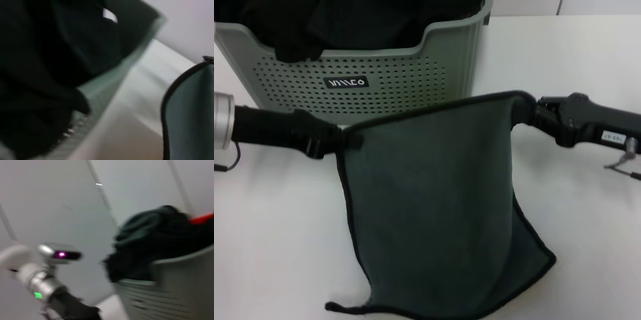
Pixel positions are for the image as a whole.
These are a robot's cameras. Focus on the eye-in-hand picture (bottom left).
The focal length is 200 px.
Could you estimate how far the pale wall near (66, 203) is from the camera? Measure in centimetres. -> 81.8 cm
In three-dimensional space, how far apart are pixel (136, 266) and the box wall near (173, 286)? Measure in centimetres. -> 10.7 cm
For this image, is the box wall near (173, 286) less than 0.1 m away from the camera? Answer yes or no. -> no
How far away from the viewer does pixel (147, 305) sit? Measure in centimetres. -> 36.6 cm
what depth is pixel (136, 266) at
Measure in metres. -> 0.383 m
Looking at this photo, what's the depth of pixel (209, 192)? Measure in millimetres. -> 549 mm
